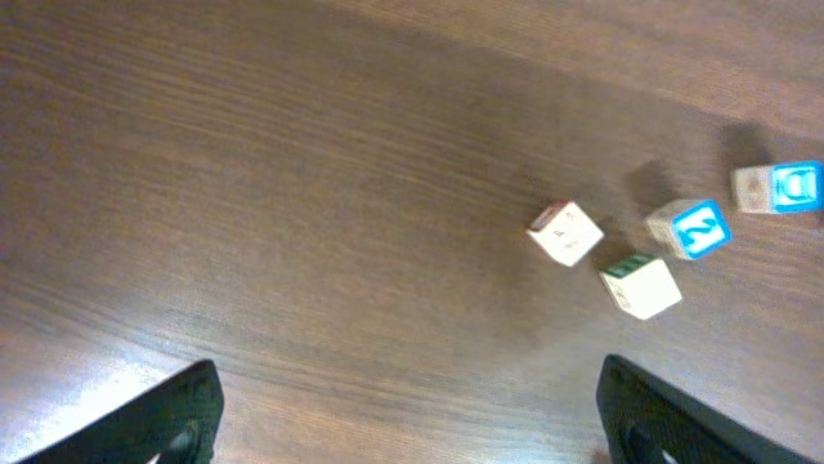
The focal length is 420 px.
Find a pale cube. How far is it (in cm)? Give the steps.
Position in the image: (639, 281)
Edge pixels: (627, 258), (655, 313)
Apparent span = √((655 - 627)² + (313 - 258)²) = 62 px
Physical span ≈ 3.9 cm
Depth = focal length · physical span / apparent span = 420 · 3.9 / 62 = 26.4 cm
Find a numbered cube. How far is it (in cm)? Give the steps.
Position in the image: (564, 231)
Edge pixels: (546, 251), (584, 213)
Apparent span = √((584 - 546)² + (251 - 213)²) = 54 px
Physical span ≈ 3.4 cm
Depth = focal length · physical span / apparent span = 420 · 3.4 / 54 = 26.4 cm
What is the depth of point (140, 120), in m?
0.29
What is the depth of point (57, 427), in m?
0.31
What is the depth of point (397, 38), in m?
0.28
